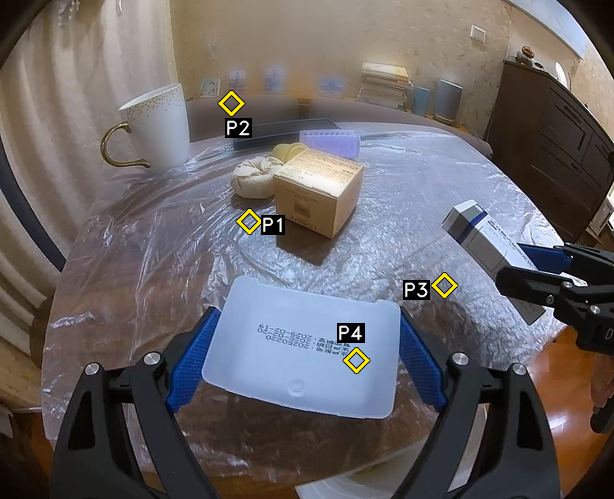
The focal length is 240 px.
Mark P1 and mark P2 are 118 centimeters apart.
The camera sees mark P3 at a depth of 16 centimeters.
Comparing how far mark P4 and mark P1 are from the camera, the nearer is mark P4.
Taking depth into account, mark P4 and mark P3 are 12 centimeters apart.
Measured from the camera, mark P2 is 104 centimeters away.
